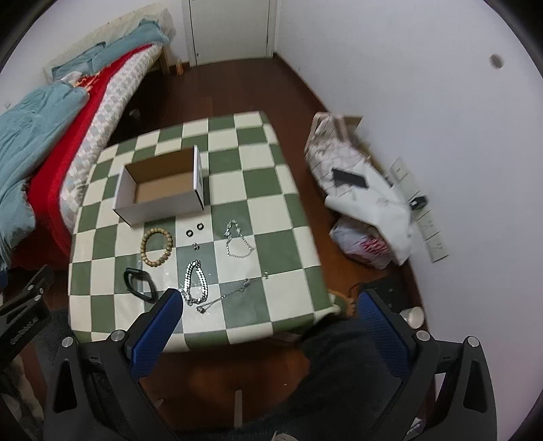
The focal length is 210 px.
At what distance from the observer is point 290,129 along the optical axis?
1165mm

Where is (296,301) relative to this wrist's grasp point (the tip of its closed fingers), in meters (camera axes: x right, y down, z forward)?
(0.043, 0.083, 0.207)

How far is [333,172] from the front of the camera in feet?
2.472

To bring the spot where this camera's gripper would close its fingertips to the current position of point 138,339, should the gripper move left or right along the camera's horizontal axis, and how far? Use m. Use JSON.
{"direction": "left", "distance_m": 0.052}

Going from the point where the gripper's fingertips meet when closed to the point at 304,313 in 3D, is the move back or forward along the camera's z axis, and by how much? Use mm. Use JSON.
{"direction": "forward", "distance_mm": 199}

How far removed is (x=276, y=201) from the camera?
0.416 metres

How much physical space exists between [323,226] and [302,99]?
41.94 inches

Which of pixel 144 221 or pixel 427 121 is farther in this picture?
pixel 427 121

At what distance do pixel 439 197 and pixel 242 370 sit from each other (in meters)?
0.926

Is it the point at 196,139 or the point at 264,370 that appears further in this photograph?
the point at 264,370

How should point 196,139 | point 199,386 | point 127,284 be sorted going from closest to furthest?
point 127,284, point 196,139, point 199,386

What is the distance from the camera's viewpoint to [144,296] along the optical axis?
31.4cm

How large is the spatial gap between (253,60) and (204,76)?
0.623m

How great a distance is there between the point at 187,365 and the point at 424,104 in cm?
126.7

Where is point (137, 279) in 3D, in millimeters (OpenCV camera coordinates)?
(-249, 92, 330)

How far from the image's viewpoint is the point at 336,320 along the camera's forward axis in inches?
15.36

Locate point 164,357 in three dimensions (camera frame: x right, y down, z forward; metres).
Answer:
(-0.401, 0.481, 0.612)

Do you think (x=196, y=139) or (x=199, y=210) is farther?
(x=196, y=139)

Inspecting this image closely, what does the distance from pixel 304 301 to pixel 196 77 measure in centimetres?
206.0

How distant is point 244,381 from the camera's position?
605 millimetres

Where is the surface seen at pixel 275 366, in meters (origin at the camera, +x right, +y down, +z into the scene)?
(0.017, 0.488, 0.638)

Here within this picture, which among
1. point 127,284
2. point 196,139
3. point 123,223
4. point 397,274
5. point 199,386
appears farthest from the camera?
point 397,274

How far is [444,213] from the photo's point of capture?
0.534m

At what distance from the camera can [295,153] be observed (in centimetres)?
107.4

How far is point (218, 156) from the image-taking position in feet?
1.511

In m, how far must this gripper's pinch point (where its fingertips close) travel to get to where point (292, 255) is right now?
0.244

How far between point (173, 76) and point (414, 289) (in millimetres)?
2529
